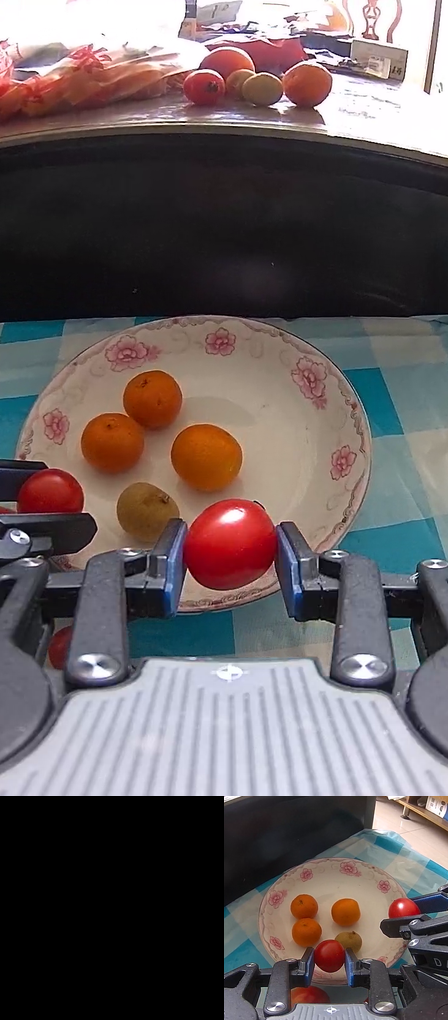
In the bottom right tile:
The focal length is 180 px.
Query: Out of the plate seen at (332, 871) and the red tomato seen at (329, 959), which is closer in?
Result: The nearer one is the red tomato.
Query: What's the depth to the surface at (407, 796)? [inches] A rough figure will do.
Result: Roughly 38 inches.
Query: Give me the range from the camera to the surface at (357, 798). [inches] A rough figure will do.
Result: Close to 11 inches.
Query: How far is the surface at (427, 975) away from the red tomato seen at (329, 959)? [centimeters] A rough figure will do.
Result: It's about 7 centimeters.
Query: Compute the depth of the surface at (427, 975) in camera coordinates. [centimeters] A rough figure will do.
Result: I'd say 8 centimeters.
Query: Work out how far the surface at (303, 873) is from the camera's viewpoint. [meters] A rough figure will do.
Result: Looks like 0.25 meters.
